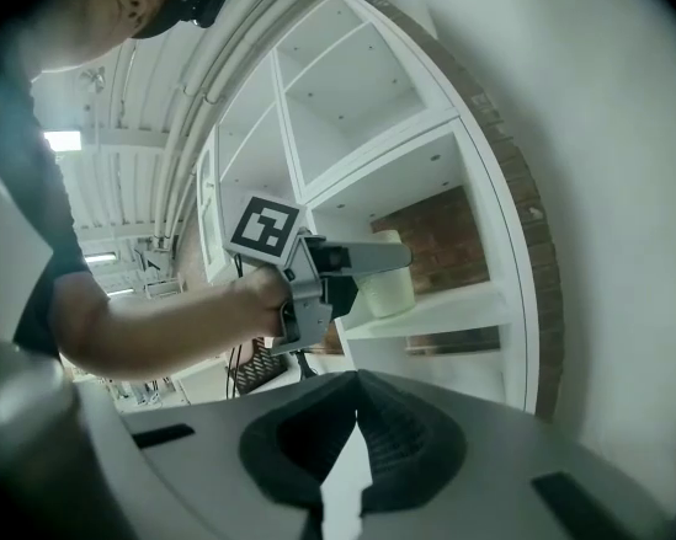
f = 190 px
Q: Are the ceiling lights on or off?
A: The ceiling lights are on.
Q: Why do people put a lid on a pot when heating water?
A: A lid keeps heat and steam in, so the water boils sooner.
Q: The spot at [297, 246] is how far from the camera? No need to be exact. Answer in a sentence.
A: The camera's distance to the spot at [297, 246] comes out to 17 centimeters.
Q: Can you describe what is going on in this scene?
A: A person is reaching out with a hand-held gripper that has a black and white square marker on it, next to a pale container on a white shelving unit. Brick can be seen behind the shelves, and there are pipes and lights along the white ceiling. The jaws of the gripper carrying the camera show at the bottom of the view.
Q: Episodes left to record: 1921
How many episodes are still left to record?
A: There are 1921 episodes left to record.
Q: Camera-to-cup seen at [393, 290] range? No need to be exact. Use a full sentence.
A: The picture puts the cup seen at [393, 290] at a depth of 22 centimeters.
Q: Can you tell how far the spot at [466, 272] is from the camera? No need to be exact. Use a full sentence.
A: From the lens, the spot at [466, 272] is about 44 centimeters away.
Q: Which one's nearer, the spot at [520, 325] or the spot at [363, 424]? Use a full sentence.
A: Weighing the spot at [520, 325] against the spot at [363, 424] for camera distance, the nearer is the spot at [363, 424].
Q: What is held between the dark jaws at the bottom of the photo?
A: Nothing appears to be held between those jaws.
